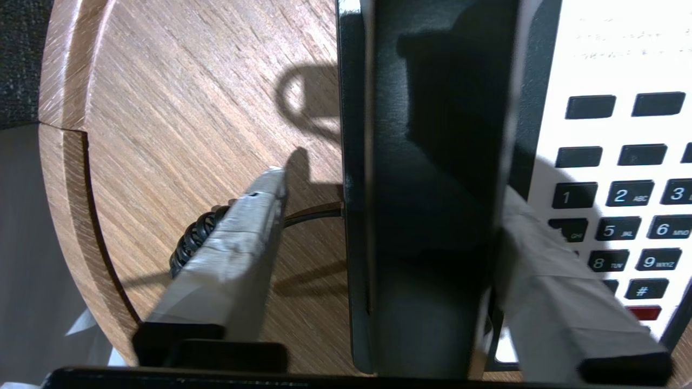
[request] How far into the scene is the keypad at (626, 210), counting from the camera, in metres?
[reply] Looks like 0.131 metres.
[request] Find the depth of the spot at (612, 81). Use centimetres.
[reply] Close to 11.4 centimetres.
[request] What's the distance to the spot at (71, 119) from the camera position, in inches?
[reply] Roughly 6.8 inches from the viewpoint.
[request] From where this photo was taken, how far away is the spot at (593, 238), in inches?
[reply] It's about 5.0 inches away.
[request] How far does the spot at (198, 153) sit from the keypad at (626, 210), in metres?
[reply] About 0.191 metres.
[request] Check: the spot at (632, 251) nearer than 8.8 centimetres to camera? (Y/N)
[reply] N
